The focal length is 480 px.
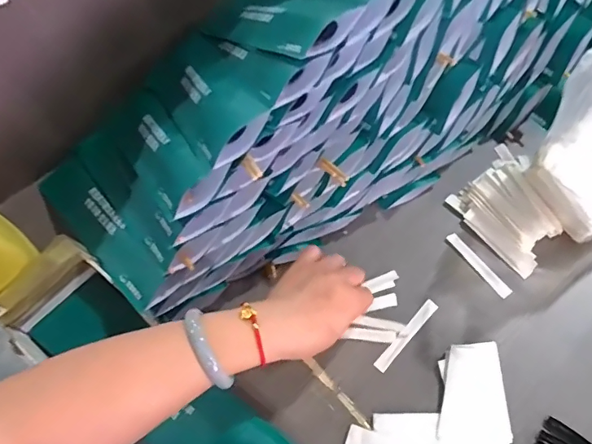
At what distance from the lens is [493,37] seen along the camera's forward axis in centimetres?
47.9

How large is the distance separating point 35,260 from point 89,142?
0.17 metres

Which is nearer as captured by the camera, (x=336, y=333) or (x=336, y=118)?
(x=336, y=333)

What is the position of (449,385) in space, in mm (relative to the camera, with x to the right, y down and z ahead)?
(151, 161, 435)

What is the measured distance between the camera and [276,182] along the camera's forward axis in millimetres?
460

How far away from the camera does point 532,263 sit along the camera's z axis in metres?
0.49

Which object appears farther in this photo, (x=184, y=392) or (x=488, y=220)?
(x=488, y=220)

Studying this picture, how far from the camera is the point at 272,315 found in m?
0.39

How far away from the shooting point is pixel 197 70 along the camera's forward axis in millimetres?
541

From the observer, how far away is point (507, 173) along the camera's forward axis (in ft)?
1.73

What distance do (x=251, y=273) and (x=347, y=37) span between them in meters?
0.25

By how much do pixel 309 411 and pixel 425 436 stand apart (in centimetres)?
11.5

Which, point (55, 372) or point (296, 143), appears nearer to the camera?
point (55, 372)

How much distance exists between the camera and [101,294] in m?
0.51

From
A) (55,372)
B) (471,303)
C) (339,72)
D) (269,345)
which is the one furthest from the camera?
(471,303)

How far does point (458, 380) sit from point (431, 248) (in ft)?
0.50

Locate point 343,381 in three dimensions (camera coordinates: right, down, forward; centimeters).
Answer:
(4.8, 16.2, 46.3)

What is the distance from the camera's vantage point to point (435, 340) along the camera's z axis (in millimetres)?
467

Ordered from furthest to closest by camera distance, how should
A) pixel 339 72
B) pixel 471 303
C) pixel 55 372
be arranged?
pixel 471 303 > pixel 339 72 > pixel 55 372

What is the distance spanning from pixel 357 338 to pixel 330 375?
4.6 centimetres

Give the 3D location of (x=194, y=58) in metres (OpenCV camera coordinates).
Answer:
(-0.104, -0.170, 0.578)

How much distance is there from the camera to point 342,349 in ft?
1.57

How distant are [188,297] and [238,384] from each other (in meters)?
0.10
